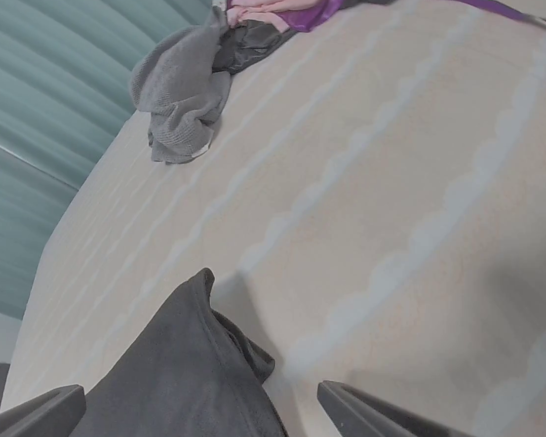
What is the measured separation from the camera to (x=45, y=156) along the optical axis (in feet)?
3.739

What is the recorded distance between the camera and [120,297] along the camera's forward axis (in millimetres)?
251

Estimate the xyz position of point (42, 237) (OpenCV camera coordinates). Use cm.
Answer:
(-163.6, 8.0, 136.3)

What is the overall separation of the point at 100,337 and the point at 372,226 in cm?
30.1

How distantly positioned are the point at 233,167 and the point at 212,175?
0.097 ft

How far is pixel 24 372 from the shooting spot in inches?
14.54

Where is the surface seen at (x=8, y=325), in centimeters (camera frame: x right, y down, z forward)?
(-238.7, 92.9, 138.9)

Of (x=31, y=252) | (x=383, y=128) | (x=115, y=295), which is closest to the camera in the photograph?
(x=383, y=128)

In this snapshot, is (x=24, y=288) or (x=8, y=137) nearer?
(x=8, y=137)

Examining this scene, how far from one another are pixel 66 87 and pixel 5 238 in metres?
1.202

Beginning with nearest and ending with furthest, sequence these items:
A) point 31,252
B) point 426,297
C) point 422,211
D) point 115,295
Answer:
point 426,297
point 422,211
point 115,295
point 31,252

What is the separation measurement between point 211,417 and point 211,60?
1.440 ft

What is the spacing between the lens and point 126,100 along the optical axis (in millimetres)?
1255

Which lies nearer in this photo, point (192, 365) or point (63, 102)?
point (192, 365)

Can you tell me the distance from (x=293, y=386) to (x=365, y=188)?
11.7 cm

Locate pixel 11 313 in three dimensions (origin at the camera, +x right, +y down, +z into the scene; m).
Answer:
(-2.404, 0.829, 1.457)

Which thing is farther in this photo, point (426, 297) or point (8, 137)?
point (8, 137)

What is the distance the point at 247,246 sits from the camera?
7.31 inches

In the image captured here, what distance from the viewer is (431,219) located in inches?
5.00

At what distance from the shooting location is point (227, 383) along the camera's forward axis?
119mm

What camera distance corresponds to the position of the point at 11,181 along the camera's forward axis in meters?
1.071

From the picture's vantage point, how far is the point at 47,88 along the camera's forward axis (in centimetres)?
97.9

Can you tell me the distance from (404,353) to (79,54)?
1657 millimetres
